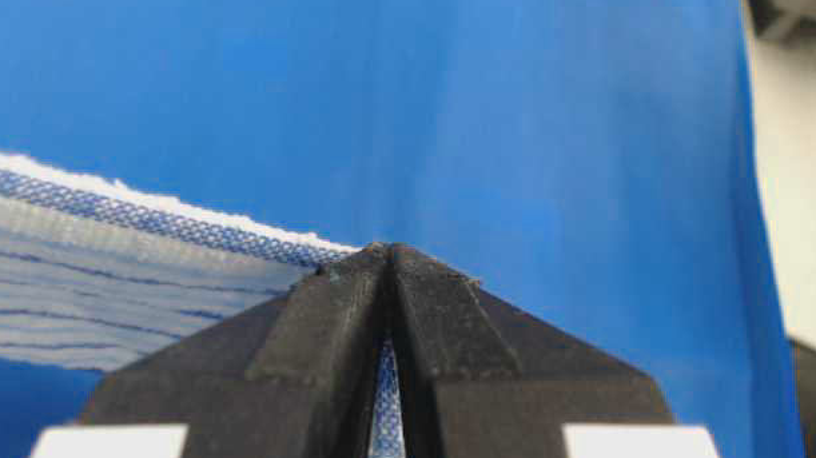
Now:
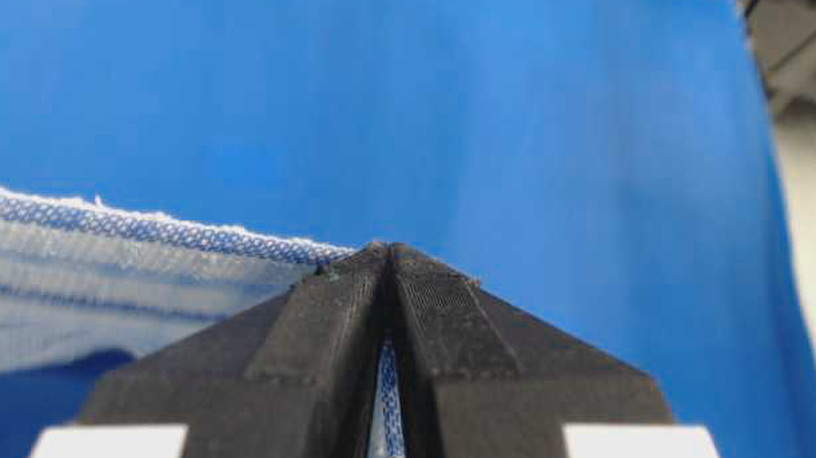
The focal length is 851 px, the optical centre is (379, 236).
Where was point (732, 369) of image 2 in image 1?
[693, 266]
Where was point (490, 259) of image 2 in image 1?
[474, 163]
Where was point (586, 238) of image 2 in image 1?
[564, 146]
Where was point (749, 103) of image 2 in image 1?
[727, 25]
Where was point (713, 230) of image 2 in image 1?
[684, 141]
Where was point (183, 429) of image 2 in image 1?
on the gripper
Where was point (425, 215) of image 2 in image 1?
[415, 122]
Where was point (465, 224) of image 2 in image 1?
[452, 131]
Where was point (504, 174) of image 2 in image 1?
[489, 86]
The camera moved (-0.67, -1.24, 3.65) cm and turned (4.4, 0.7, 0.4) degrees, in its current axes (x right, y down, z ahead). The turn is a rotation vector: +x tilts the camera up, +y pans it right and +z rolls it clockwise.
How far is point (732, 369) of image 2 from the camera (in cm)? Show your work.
In image 1: (693, 266)
Lens distortion: small
With the camera's turn undone = (693, 266) rotated by (-4.4, -0.7, -0.4) degrees = (683, 329)
Parallax in x = 683 − 732 = -49 px
Pixels from centre = 683 − 379 = 304 px
Depth = (focal length × move right − pixels from centre × move ahead) / parallax = (851 × (-0.67) − 304 × 3.65) / (-49) = (-570.17 − 1109.6) / (-49) = -1679.77 / (-49) = 34.3 cm
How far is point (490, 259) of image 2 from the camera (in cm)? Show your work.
In image 1: (474, 163)
Lens distortion: small
With the camera's turn undone = (474, 163) rotated by (-4.4, -0.7, -0.4) degrees = (463, 228)
Parallax in y = 228 − 259 = -31 px
Pixels from centre = 228 − 236 = -8 px
Depth = (focal length × move down − pixels from centre × move ahead) / parallax = (851 × (-1.24) − (-8) × 3.65) / (-31) = (-1055.24 − (-29.2)) / (-31) = -1026.04 / (-31) = 33.1 cm
